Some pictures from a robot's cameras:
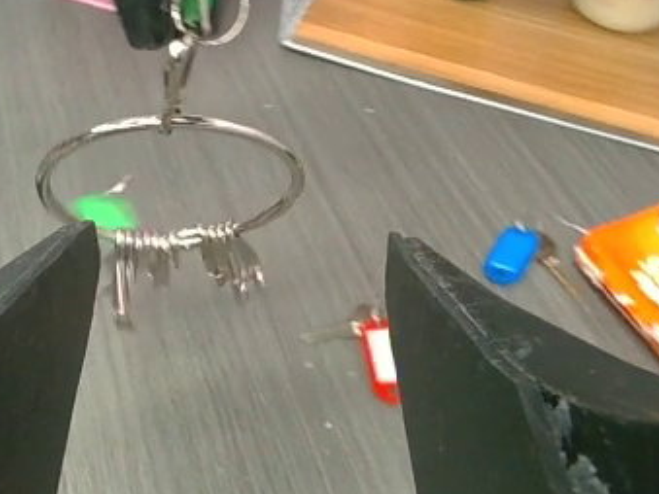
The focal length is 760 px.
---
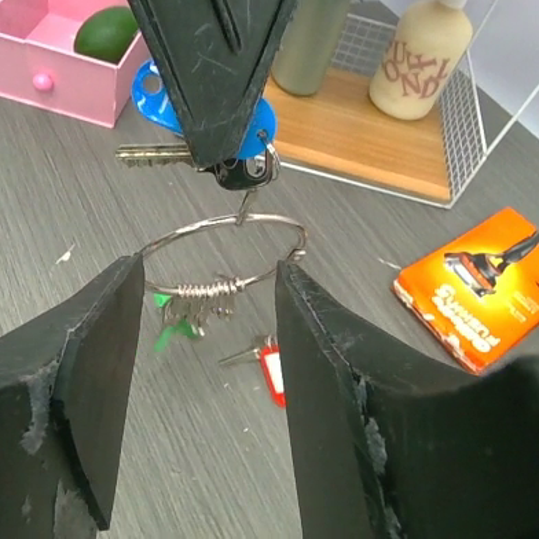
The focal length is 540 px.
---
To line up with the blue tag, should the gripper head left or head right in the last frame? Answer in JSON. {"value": "left"}
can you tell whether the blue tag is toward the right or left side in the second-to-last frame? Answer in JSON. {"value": "right"}
